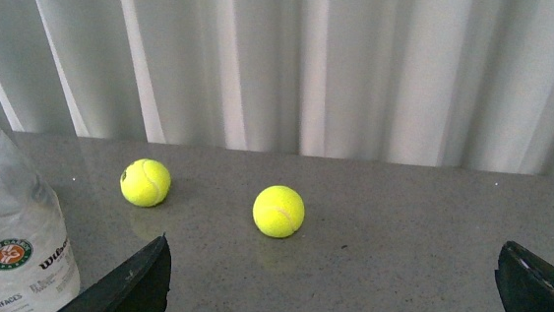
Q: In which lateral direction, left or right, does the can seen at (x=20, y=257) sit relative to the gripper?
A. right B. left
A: B
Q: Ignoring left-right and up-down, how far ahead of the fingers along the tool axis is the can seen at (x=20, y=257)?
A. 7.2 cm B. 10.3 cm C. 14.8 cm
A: C
